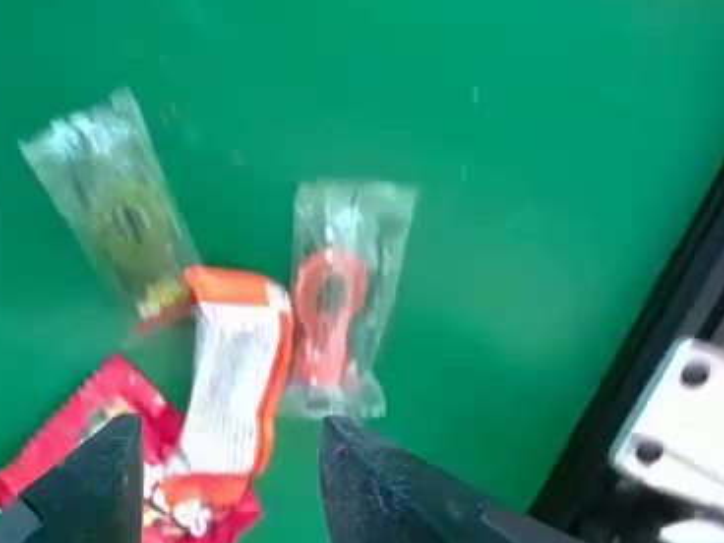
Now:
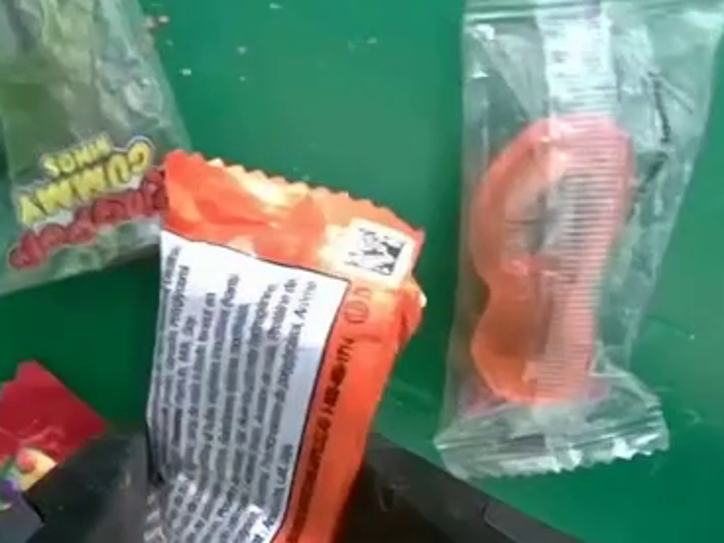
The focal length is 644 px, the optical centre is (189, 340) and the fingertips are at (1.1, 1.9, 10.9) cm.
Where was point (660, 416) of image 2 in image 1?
[385, 394]
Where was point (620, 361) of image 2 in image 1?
[366, 366]
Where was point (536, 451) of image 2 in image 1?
[323, 409]
